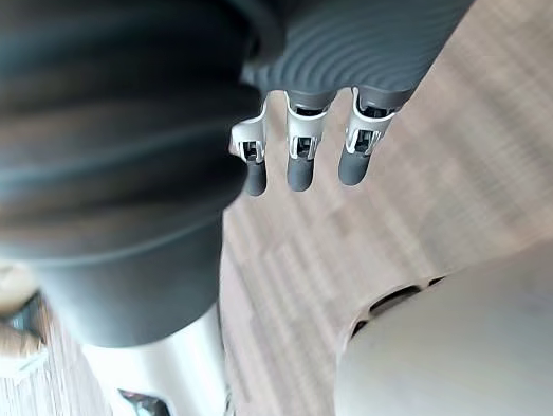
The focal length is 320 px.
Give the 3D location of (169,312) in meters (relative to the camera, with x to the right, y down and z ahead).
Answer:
(-0.022, 0.021, 0.063)

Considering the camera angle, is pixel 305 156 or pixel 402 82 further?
pixel 305 156

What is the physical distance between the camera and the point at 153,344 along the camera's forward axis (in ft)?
0.20

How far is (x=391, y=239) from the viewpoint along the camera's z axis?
0.59 meters

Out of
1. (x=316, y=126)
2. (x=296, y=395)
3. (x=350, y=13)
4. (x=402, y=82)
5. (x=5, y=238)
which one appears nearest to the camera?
(x=5, y=238)

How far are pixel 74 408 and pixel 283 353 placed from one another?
1019mm

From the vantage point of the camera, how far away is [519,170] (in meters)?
0.49

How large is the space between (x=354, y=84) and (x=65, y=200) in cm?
8.3

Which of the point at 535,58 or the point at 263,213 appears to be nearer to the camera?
the point at 535,58

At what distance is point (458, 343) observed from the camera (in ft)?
0.39

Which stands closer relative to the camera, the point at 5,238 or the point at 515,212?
the point at 5,238

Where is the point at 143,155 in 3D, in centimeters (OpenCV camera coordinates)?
(-2.2, -0.9, 5.3)

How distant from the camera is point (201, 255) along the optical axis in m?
0.07

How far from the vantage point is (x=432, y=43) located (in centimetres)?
9.0

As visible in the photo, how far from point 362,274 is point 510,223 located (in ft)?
0.83

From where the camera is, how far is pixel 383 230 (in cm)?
60.1

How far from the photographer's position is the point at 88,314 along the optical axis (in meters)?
0.06

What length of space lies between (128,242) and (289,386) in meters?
0.73

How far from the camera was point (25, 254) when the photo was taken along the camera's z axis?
5.0 cm

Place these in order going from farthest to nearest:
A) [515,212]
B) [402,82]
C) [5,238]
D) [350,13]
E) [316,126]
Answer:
[515,212] → [316,126] → [402,82] → [350,13] → [5,238]

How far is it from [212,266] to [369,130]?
0.12m

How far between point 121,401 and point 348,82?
0.330 feet

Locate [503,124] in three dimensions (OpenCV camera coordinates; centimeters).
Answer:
(36.3, -13.3, 51.4)
